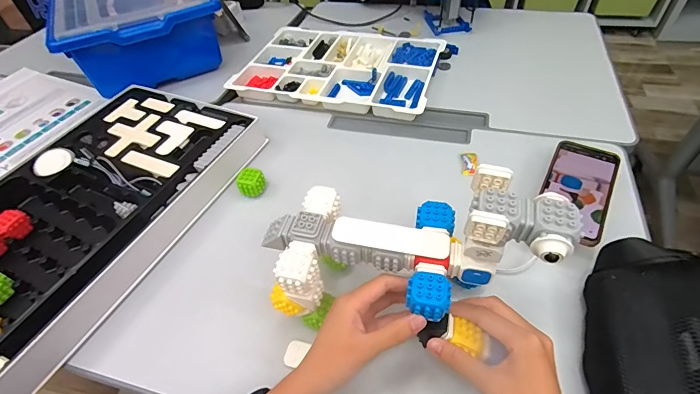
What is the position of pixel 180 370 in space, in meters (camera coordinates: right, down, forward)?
(-0.183, 0.186, 0.403)

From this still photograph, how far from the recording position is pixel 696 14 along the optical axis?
1801 millimetres

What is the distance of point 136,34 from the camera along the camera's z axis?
2.255 ft

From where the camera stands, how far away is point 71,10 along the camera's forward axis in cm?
73.8

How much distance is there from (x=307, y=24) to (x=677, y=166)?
3.670ft

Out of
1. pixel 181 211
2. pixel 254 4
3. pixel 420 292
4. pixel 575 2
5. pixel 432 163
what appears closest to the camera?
pixel 420 292

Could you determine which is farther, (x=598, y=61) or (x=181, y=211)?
(x=598, y=61)

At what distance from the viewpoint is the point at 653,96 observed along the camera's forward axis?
65.24 inches

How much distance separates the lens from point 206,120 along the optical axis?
65.3 centimetres

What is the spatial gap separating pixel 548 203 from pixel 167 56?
0.802 m

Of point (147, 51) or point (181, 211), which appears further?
point (147, 51)

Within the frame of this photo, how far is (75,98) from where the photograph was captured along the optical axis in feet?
2.493

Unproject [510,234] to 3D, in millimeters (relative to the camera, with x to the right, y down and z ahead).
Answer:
(119, 28, 278)

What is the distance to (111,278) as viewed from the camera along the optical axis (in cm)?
44.1

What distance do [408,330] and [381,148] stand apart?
373 mm

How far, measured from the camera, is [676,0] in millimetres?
1822

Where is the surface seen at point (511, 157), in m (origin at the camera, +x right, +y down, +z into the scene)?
(0.250, -0.061, 0.579)

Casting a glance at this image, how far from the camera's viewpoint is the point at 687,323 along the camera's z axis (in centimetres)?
33.1

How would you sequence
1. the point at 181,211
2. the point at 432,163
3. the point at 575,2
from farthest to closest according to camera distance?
the point at 575,2, the point at 432,163, the point at 181,211

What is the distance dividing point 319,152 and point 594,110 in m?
0.477

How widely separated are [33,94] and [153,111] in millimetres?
360

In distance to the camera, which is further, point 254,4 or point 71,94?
point 254,4

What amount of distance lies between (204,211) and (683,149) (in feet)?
4.155
